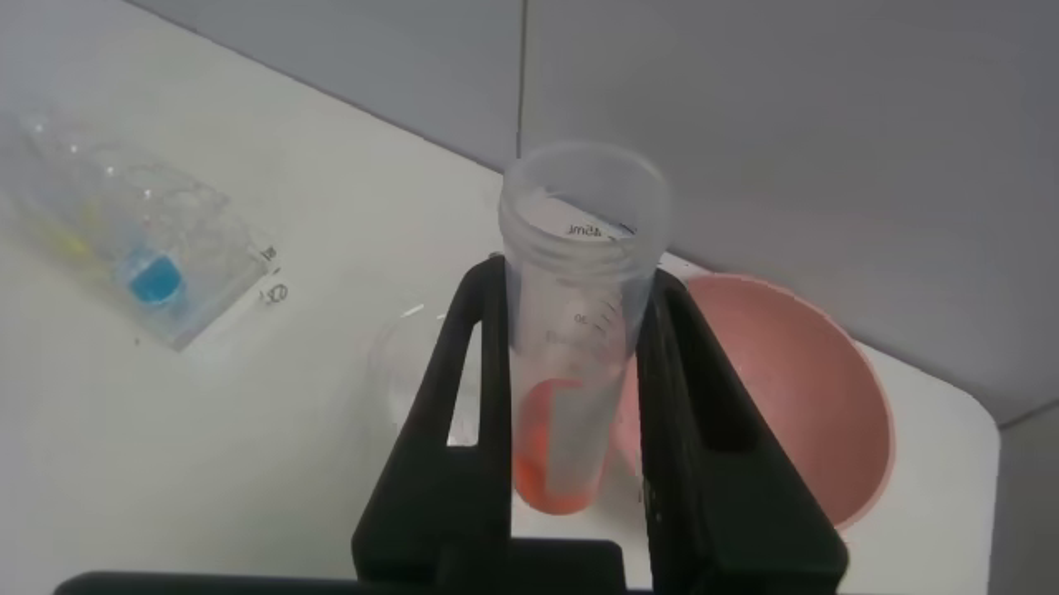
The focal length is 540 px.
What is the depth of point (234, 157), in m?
0.458
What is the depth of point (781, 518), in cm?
6.9
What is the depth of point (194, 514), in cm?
29.6
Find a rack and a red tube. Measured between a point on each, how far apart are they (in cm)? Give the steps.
Rack: pixel (134, 232), depth ≈ 35.3 cm
Red tube: pixel (570, 331), depth ≈ 11.3 cm
Difference across the image ≈ 27.4 cm
Depth difference = 35.3 − 11.3 = 24.0 cm
Distance = √(difference across the image² + depth difference²) = √(27.4² + 24.0²) = 36.4 cm
